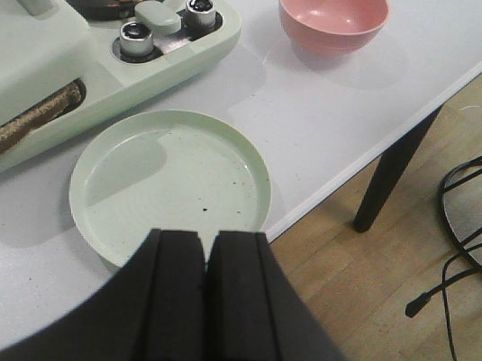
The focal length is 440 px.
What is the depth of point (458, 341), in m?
1.145
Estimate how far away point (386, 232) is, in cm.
132.3
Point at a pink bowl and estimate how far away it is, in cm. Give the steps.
Location: (332, 11)
Opposite edges: (280, 12), (387, 12)
Apparent span = 387 - 280 = 107 px
Real span: about 13.2 cm
Distance = focal length * real span / apparent span = 440 * 13.2 / 107 = 54.3 cm
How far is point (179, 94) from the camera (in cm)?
50.7
